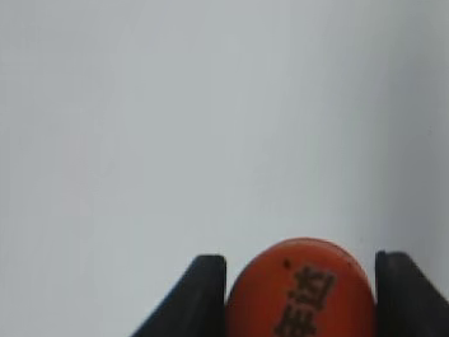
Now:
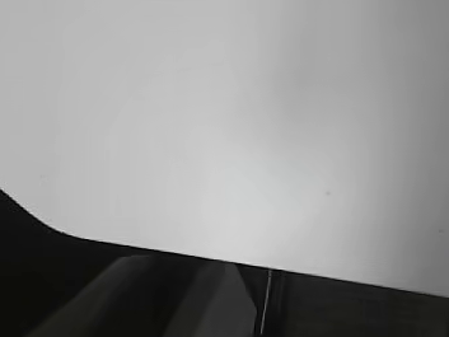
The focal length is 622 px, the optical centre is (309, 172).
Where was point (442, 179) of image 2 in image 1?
out of view
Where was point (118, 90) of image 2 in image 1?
out of view
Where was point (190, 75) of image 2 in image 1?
out of view
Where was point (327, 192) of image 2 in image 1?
out of view
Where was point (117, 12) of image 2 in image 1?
out of view
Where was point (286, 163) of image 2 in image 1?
out of view
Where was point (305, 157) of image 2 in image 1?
out of view
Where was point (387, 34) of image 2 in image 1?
out of view
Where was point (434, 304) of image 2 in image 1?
out of view
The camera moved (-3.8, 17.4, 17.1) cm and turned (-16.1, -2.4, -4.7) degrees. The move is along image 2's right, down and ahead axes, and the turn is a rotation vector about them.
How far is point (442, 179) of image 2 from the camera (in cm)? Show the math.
Match in image 1: out of view, so can't triangulate
Depth ~ 28.6 cm
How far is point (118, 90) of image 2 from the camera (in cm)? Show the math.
Match in image 1: out of view, so can't triangulate
Depth ~ 28.8 cm
